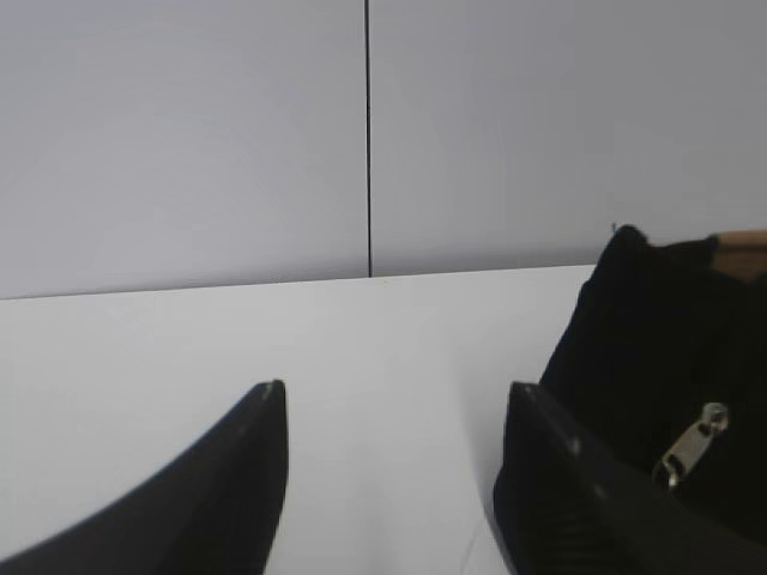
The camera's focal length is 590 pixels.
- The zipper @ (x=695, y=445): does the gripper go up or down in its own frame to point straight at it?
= down
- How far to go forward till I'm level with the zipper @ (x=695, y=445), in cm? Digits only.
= 6.2
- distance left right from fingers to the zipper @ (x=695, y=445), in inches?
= right by 3.9
